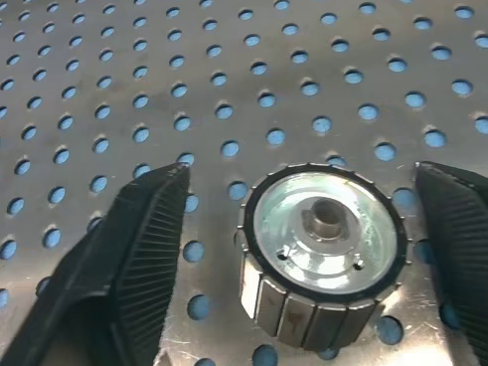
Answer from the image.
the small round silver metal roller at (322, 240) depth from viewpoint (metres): 0.090
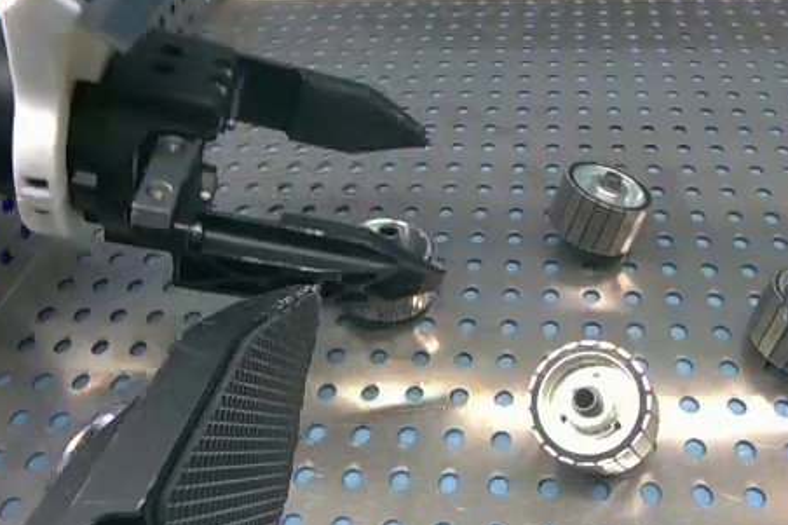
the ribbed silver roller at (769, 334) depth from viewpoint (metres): 0.229
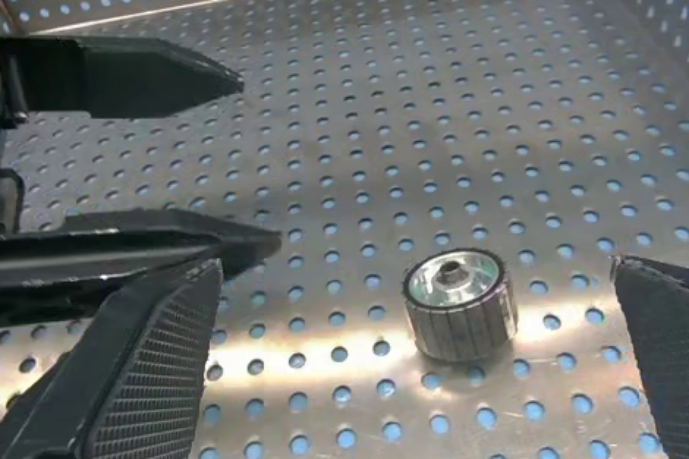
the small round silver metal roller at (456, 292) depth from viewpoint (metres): 0.184
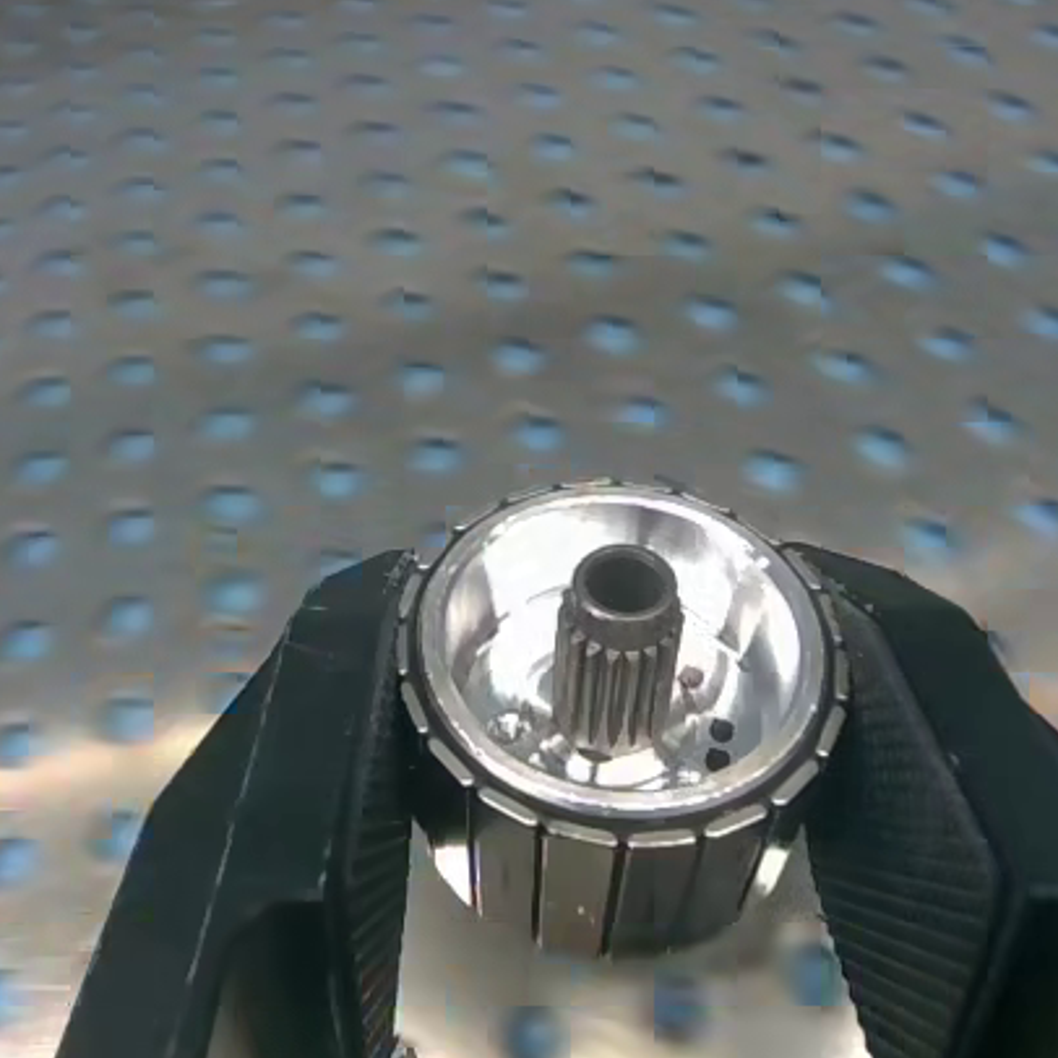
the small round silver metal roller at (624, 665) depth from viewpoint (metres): 0.075
